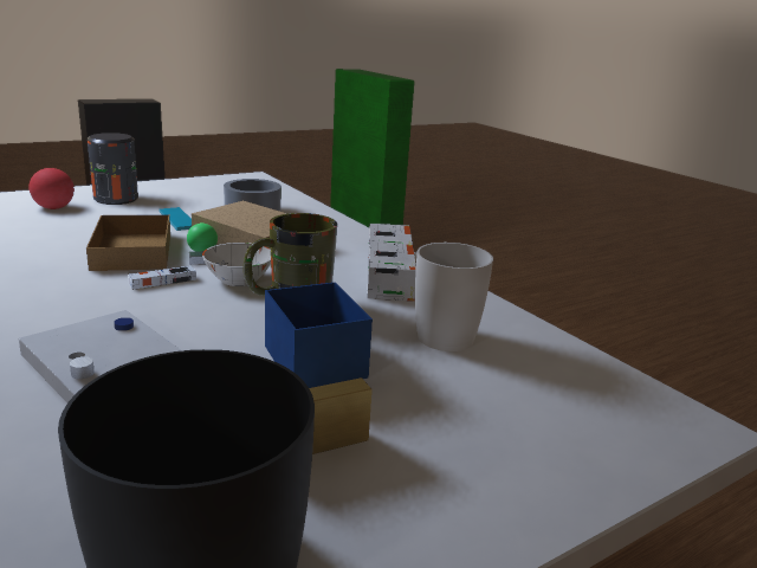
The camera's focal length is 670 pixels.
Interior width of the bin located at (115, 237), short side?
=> 0.094m.
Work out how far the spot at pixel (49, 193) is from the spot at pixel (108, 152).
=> 0.115m.
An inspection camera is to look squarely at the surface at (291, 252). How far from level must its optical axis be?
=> 2°.
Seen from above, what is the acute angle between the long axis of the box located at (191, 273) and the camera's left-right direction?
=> 32°.
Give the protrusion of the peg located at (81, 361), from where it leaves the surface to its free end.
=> 0.012m.
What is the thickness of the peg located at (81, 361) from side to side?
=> 0.019m.
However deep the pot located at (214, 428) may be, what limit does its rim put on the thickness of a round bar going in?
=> 0.136m.
